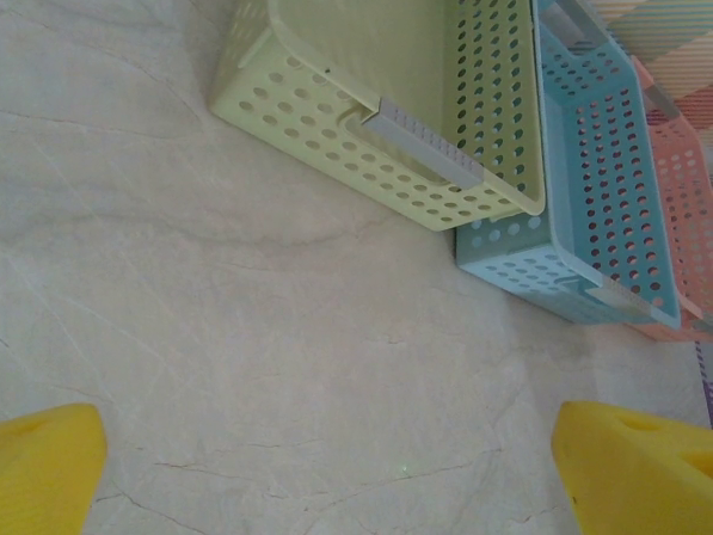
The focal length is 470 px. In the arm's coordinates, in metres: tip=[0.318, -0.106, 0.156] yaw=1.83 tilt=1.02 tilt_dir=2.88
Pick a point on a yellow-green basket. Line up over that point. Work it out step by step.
Yellow-green basket: at (391, 78)
Going straight down, the gripper lands at: (117, 431)
Error right in the image ≈ 0.159 m
Error up in the image ≈ 0.256 m
Image right, in the arm's axes = (cos(yaw), sin(yaw)) = (cos(1.83), sin(1.83)) = (-0.256, 0.967)
Image up, in the arm's axes = (-sin(yaw), cos(yaw)) = (-0.967, -0.256)
Move = error right × image right + error up × image up = 0.159 × (-0.256, 0.967) + 0.256 × (-0.967, -0.256) = (-0.288, 0.088) m
Goal = tip + move = (0.318, -0.106) + (-0.288, 0.088) = (0.030, -0.018) m
Distance to move = √((-0.288)² + 0.088²) = 0.301 m
Already lined up (within 0.02 m)? 0.301 ≥ 0.02, so no
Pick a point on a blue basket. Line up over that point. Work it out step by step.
Blue basket: at (560, 263)
Going straight down, the gripper lands at: (117, 431)
Error right in the image ≈ 0.240 m
Error up in the image ≈ 0.103 m
Image right, in the arm's axes = (cos(yaw), sin(yaw)) = (cos(1.83), sin(1.83)) = (-0.256, 0.967)
Image up, in the arm's axes = (-sin(yaw), cos(yaw)) = (-0.967, -0.256)
Move = error right × image right + error up × image up = 0.240 × (-0.256, 0.967) + 0.103 × (-0.967, -0.256) = (-0.161, 0.206) m
Goal = tip + move = (0.318, -0.106) + (-0.161, 0.206) = (0.157, 0.100) m
Distance to move = √((-0.161)² + 0.206²) = 0.261 m
Already lined up (within 0.02 m)? 0.261 ≥ 0.02, so no
